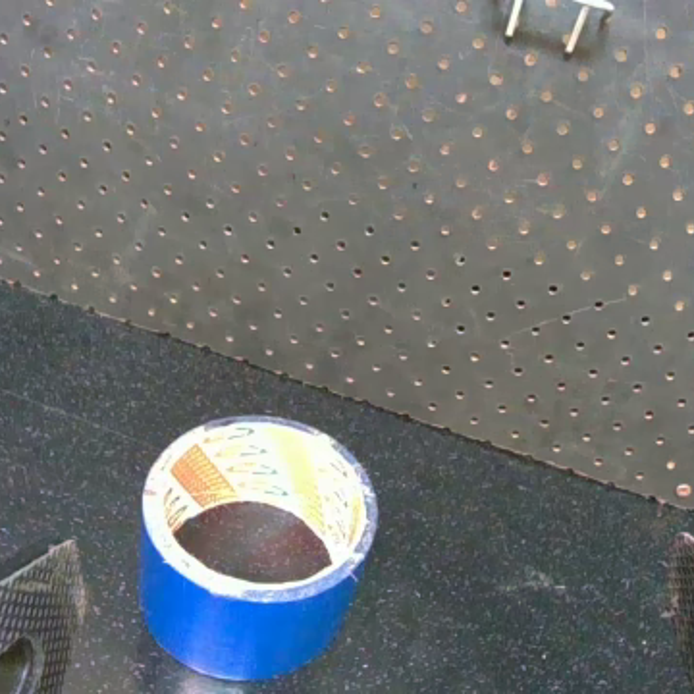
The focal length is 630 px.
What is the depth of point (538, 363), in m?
0.352
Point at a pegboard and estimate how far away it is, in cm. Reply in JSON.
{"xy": [621, 251], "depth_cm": 32.0}
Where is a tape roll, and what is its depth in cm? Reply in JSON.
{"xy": [245, 627], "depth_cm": 21.3}
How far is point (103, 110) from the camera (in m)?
0.343
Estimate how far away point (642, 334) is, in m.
0.335
